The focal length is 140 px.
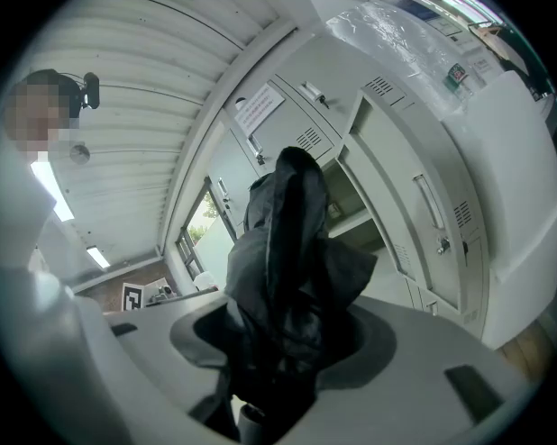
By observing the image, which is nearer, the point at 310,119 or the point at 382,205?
the point at 382,205

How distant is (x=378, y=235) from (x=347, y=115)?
0.637m

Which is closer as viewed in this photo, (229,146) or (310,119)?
(310,119)

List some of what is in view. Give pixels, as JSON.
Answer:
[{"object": "fabric", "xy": [291, 238]}]

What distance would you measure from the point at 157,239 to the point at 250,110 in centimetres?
441.3

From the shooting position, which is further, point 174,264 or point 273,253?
point 174,264

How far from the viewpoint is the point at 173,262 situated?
3069 millimetres

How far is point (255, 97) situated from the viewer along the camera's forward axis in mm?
461

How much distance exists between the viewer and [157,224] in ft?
8.646

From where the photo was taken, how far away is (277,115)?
43.6 centimetres

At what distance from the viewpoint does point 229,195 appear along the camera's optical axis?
2.167 ft

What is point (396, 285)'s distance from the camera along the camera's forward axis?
340mm

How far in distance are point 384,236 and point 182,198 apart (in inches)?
100.35

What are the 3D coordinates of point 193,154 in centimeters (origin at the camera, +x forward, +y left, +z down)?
(148.2, 109.2, -87.1)

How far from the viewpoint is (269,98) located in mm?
432

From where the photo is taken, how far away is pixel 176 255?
3190 mm

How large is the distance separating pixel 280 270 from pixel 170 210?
2947mm

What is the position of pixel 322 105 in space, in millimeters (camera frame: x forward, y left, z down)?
(351, -140, -380)
